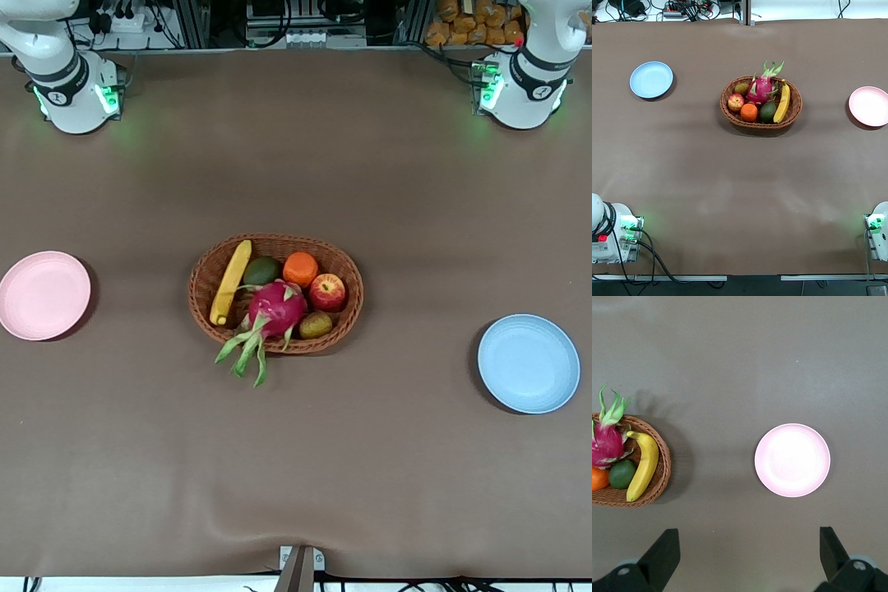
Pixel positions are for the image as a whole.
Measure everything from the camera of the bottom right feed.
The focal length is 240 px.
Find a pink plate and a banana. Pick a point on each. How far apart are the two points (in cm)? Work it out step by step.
Pink plate: pixel (792, 459), depth ≈ 63.4 cm
Banana: pixel (642, 465), depth ≈ 61.2 cm
Difference across the image ≈ 38.9 cm
Depth difference = 63.4 - 61.2 = 2.2 cm
Total distance = sqrt(difference across the image^2 + depth difference^2) = sqrt(38.9^2 + 2.2^2) = 39.0 cm
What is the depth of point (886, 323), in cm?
58.4
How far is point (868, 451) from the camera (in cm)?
62.8
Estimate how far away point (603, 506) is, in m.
0.629
